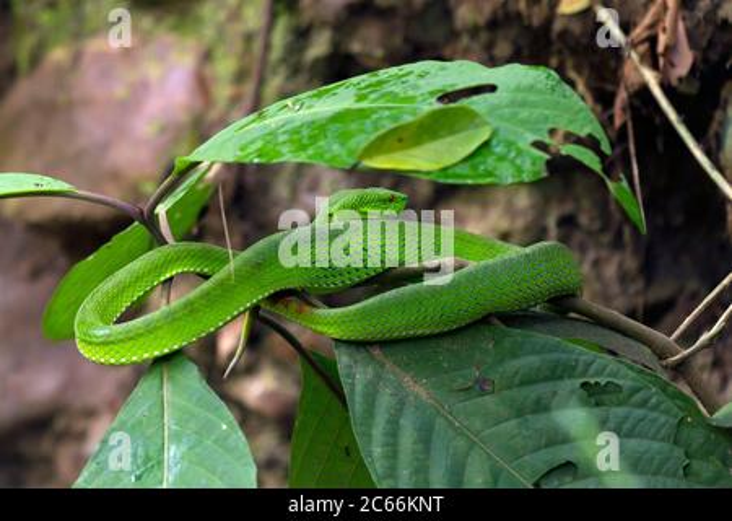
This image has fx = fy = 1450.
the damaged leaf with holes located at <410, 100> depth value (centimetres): 61
